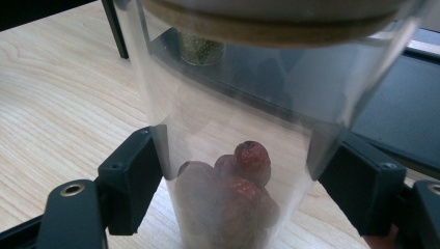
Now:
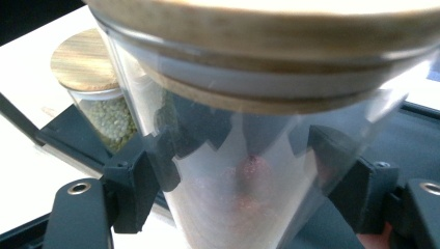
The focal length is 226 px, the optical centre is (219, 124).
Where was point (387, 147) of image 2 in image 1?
[394, 74]
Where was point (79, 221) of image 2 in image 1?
on the gripper
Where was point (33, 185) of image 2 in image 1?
[123, 77]
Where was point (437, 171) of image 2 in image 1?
[433, 88]
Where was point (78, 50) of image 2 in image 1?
out of view
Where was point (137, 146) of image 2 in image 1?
on the gripper
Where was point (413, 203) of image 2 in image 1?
on the gripper
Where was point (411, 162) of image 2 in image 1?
[413, 82]
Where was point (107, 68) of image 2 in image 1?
out of view
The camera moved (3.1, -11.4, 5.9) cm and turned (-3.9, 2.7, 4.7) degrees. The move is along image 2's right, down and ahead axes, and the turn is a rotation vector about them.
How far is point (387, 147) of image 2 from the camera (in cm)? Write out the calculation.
Match in image 1: (394, 74)
Lens distortion: small
Without the rotation = (394, 74) rotated by (3.9, -2.7, -4.7) degrees = (376, 46)
Disparity in y = 46 - 147 = -101 px
Pixels from centre = 46 - 124 = -78 px
Depth = (focal length * move down - pixels from centre * move ahead) / disparity = (226 * (-11.4) - (-78) * 5.9) / (-101) = (-2576.4 - (-460.2)) / (-101) = -2116.2 / (-101) = 21.0 cm
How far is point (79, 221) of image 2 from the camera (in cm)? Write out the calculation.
Match in image 1: it moves with the camera, so can't triangulate
Depth by eye ≈ 5.2 cm
